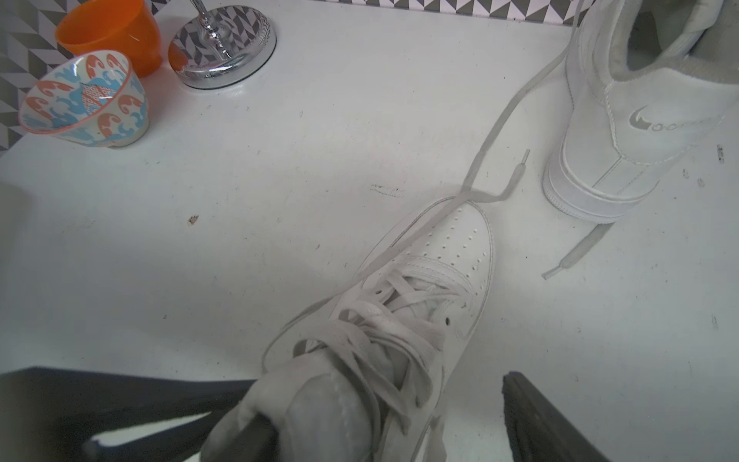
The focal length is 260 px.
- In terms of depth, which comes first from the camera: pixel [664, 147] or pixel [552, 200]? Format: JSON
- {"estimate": "pixel [664, 147]"}
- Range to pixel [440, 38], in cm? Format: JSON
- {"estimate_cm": 35.4}
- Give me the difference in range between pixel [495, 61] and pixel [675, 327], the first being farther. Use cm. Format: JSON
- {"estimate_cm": 13.5}
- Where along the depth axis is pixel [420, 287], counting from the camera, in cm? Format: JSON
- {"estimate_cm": 17.1}
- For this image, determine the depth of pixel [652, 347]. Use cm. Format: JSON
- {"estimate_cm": 18.6}
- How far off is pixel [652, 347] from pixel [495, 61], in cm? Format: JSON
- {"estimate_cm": 31.9}
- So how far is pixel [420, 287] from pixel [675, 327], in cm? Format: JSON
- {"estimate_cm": 19.4}
